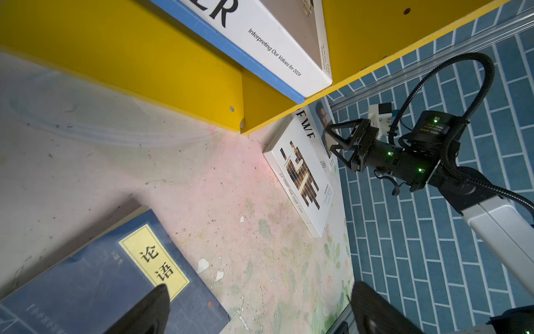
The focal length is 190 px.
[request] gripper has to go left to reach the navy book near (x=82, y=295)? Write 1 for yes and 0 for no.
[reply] 1
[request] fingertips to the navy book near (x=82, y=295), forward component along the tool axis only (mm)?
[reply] about 53 mm
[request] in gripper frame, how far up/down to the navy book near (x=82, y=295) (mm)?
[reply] down: 79 mm
